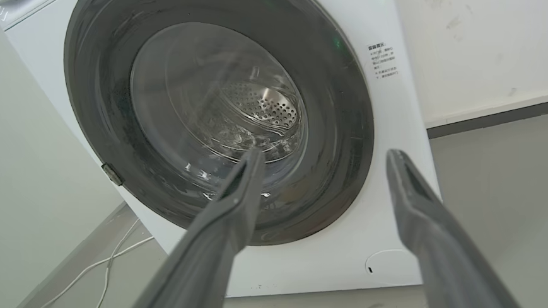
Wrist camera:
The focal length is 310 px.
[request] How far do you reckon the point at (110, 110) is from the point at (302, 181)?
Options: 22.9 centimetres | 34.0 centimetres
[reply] 34.0 centimetres
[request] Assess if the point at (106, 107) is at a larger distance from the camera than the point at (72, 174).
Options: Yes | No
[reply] No
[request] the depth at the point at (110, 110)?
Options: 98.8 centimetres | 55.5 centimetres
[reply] 55.5 centimetres
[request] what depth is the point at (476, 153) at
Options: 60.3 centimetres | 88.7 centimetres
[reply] 88.7 centimetres
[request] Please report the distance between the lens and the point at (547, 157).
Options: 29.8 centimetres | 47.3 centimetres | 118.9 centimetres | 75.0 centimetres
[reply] 75.0 centimetres
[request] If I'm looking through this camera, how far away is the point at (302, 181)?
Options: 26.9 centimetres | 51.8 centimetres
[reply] 51.8 centimetres
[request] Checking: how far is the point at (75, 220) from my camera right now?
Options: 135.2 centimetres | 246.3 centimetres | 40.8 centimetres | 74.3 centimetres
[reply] 135.2 centimetres
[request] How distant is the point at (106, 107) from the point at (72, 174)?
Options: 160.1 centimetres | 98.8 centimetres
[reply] 98.8 centimetres
